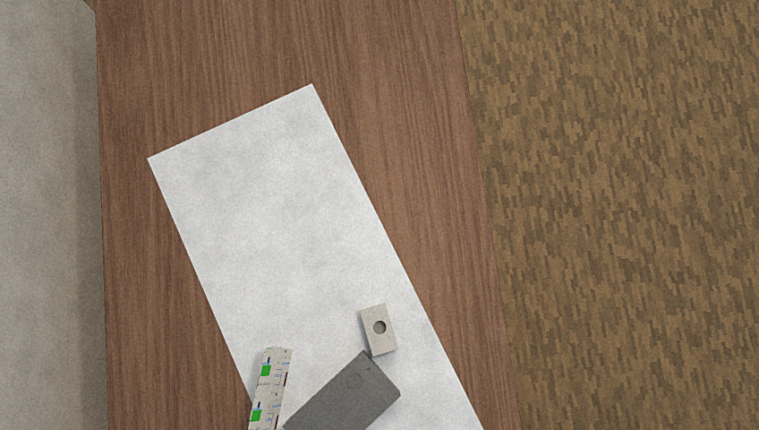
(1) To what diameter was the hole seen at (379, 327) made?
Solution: 2cm
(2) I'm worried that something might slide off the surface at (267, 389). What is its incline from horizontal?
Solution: 62 degrees
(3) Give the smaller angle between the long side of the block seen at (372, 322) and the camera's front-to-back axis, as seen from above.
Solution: 18 degrees
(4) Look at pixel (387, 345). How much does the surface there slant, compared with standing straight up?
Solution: 90 degrees
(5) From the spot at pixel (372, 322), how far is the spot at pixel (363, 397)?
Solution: 10cm
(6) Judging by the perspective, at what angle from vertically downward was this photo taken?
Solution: 10 degrees
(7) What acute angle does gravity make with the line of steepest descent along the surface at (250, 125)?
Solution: 90 degrees
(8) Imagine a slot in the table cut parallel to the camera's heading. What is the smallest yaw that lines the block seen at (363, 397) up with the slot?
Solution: 46 degrees
